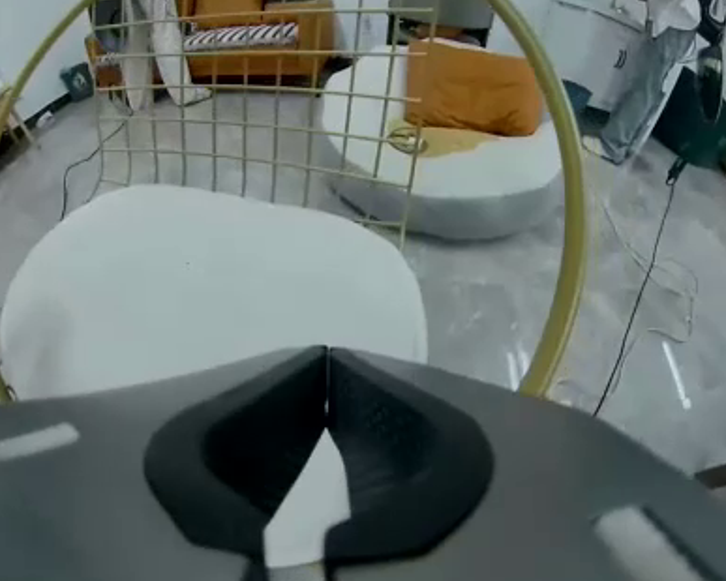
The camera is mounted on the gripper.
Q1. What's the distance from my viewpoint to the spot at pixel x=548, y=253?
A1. approx. 0.891 metres

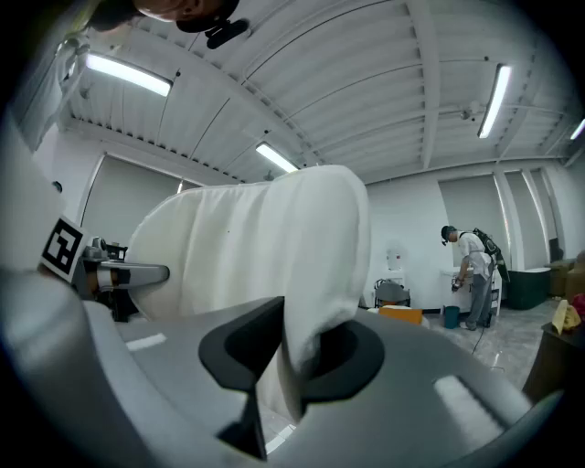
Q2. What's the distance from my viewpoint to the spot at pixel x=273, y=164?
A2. approx. 2.561 metres

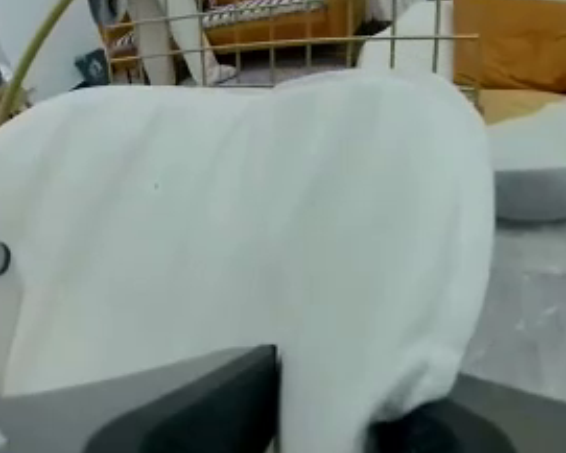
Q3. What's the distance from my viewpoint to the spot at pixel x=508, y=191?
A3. approx. 0.631 metres

